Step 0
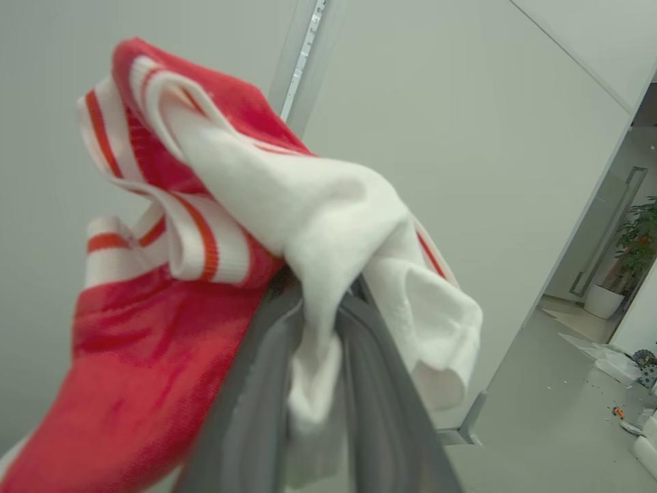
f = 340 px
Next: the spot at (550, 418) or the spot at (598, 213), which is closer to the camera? The spot at (550, 418) is closest.
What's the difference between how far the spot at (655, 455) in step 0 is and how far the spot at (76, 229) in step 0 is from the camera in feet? 3.5 feet more distance.
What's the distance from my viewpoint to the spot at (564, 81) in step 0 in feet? Estimated at 2.7 feet.
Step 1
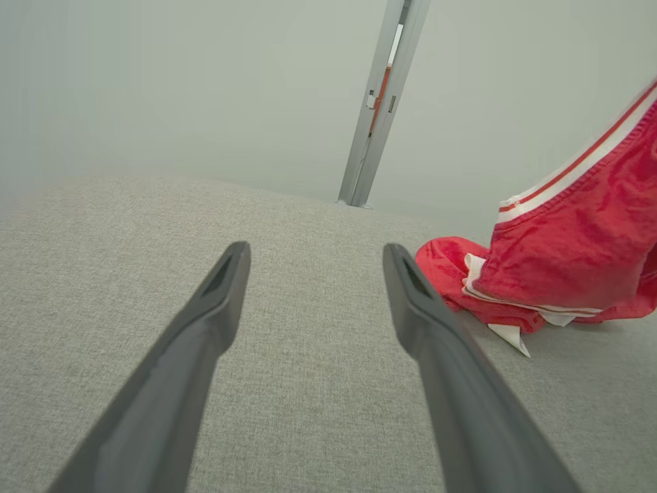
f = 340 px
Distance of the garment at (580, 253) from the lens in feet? I'd say 0.8 feet.
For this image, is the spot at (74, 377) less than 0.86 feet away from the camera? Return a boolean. true
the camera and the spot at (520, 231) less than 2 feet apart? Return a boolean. true
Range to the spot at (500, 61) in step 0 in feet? Roughly 2.4 feet.
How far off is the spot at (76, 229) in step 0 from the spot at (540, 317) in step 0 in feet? approx 13.9 feet
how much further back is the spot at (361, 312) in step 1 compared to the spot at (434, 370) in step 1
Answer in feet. 0.7 feet farther.
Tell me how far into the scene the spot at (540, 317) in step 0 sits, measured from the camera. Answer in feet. Maybe 12.2 feet.
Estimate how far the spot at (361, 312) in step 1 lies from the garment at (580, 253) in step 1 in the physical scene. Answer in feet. 0.5 feet
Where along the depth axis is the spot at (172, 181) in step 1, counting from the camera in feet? Roughly 1.4 feet from the viewpoint.
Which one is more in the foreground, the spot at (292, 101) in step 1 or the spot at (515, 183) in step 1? The spot at (292, 101) in step 1 is the nearer one.
